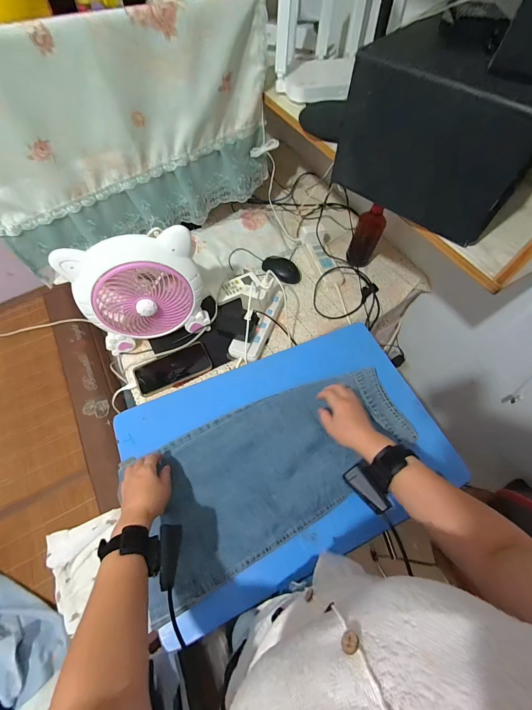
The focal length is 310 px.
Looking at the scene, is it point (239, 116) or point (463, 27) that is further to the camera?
point (239, 116)

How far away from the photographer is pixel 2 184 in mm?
561

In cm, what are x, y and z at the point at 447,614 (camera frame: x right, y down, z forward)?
(11.6, 16.6, 19.6)

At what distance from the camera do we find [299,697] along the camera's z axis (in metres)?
0.18

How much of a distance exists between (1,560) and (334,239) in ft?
4.06

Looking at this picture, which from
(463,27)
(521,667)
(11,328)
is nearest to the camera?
(521,667)

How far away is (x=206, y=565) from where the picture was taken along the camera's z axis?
0.49m

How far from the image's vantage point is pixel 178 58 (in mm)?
558

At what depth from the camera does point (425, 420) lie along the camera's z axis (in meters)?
0.62

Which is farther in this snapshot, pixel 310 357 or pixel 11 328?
pixel 11 328

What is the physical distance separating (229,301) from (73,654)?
24.71 inches

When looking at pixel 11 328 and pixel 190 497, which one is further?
pixel 11 328

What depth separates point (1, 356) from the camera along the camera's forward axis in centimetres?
100.1

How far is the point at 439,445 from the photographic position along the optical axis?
1.935 ft

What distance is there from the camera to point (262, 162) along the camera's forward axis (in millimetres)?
810

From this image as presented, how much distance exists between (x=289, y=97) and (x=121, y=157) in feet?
1.25

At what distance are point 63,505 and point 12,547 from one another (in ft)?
0.44

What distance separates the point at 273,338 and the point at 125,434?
373mm

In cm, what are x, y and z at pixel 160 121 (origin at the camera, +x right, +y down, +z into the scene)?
(-21.3, -47.0, 61.6)

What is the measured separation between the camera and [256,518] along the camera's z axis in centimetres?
51.4

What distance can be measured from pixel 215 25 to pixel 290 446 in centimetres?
76.4

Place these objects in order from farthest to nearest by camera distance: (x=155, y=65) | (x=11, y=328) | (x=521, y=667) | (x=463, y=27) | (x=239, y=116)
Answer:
1. (x=11, y=328)
2. (x=239, y=116)
3. (x=155, y=65)
4. (x=463, y=27)
5. (x=521, y=667)

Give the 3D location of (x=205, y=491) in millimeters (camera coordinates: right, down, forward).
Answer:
(-106, 240, 540)
